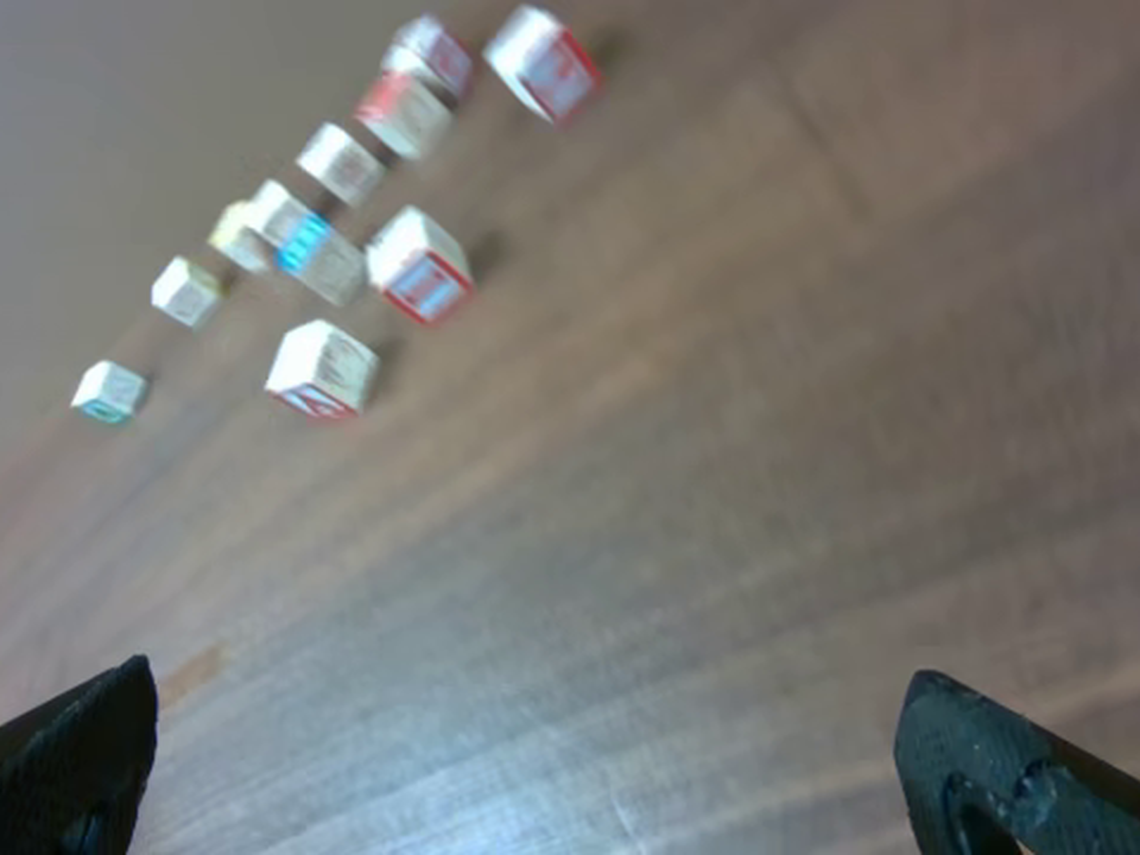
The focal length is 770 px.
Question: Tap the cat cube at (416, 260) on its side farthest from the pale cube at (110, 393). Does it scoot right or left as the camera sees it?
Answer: left

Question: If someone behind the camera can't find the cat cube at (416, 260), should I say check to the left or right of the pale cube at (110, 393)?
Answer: right

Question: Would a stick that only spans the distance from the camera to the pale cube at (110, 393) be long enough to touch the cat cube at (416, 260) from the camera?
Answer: yes

